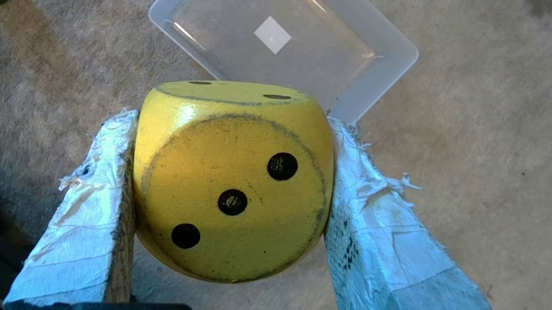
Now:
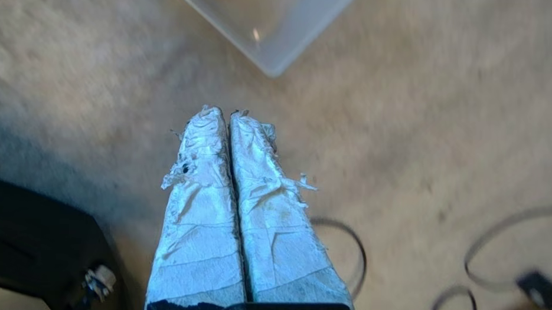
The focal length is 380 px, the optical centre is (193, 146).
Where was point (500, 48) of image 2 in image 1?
[540, 149]
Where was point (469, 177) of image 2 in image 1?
[536, 287]
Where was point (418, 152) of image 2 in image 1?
[470, 254]
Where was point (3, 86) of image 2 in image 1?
[71, 167]
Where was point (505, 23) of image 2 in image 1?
[540, 125]
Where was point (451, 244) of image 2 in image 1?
out of view
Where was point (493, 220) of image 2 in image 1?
out of view
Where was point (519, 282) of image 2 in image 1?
out of view
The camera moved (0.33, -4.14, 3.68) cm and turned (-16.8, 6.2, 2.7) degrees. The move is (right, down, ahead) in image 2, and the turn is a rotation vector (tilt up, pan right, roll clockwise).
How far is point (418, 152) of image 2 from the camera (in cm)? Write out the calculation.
In image 1: (470, 254)
Lens distortion: small
With the camera's turn undone = (470, 254) rotated by (16.8, -6.2, -2.7) degrees = (406, 126)
Shift in y = 126 - 152 = -26 px
Pixels from centre = 126 - 146 = -20 px
Depth = (focal length × move down - pixels from centre × move ahead) / shift = (380 × (-4.14) - (-20) × 3.68) / (-26) = (-1573.2 - (-73.6)) / (-26) = -1499.6 / (-26) = 57.7 cm
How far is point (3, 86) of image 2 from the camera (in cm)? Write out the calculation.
In image 1: (71, 167)
Lens distortion: small
With the camera's turn undone = (71, 167) rotated by (16.8, -6.2, -2.7) degrees = (18, 59)
Shift in y = 59 - 86 = -27 px
Pixels from centre = 59 - 146 = -87 px
Depth = (focal length × move down - pixels from centre × move ahead) / shift = (380 × (-4.14) - (-87) × 3.68) / (-27) = (-1573.2 - (-320.16)) / (-27) = -1253.04 / (-27) = 46.4 cm
